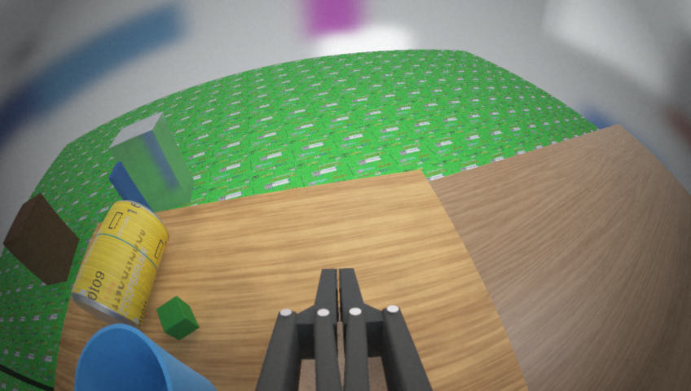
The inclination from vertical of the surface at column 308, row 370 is 90°.
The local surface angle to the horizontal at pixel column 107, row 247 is 22°.
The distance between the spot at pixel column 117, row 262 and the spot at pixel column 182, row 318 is 72 mm.
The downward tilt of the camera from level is 45°.
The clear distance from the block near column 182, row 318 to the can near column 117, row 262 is 16 mm.
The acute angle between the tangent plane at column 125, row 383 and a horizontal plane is 80°.
